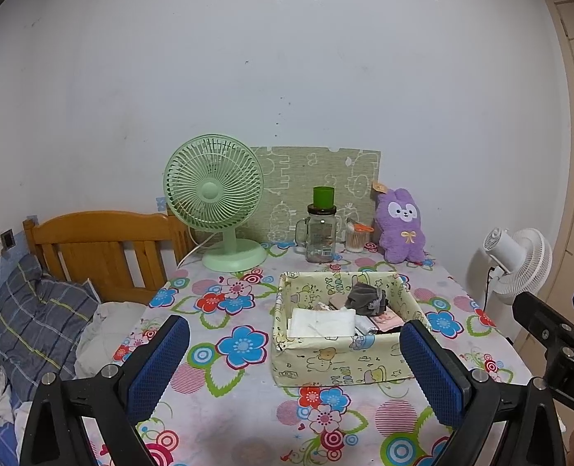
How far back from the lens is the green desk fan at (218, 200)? 49.5 cm
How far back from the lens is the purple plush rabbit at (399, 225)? 62.3 cm
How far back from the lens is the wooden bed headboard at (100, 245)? 74.4 cm
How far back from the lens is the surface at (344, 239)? 75.2 cm
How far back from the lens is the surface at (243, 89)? 61.4 cm
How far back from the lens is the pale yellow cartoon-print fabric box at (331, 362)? 26.4 cm
